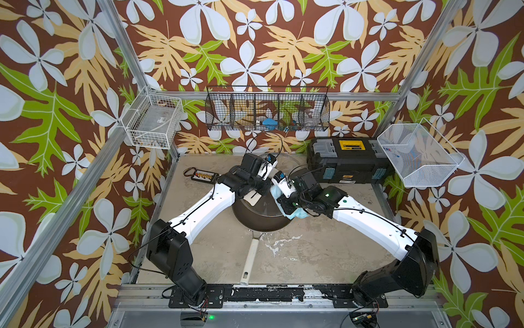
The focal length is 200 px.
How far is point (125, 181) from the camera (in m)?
0.811
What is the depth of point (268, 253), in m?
0.865
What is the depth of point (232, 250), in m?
0.872
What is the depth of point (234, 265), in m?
0.833
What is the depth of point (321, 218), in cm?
96.4
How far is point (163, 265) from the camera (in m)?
0.456
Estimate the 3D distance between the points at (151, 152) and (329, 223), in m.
0.948
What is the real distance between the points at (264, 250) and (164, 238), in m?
0.494
